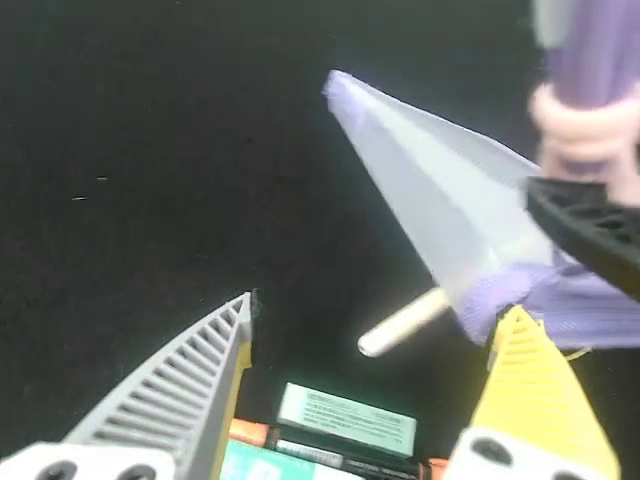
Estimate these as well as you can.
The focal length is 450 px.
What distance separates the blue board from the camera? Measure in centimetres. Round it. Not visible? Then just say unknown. unknown
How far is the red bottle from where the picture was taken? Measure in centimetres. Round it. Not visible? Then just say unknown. unknown
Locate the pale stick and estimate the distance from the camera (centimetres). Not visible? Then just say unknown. (x=405, y=324), 26 cm
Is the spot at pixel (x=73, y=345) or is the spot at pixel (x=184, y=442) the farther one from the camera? spot at pixel (x=73, y=345)
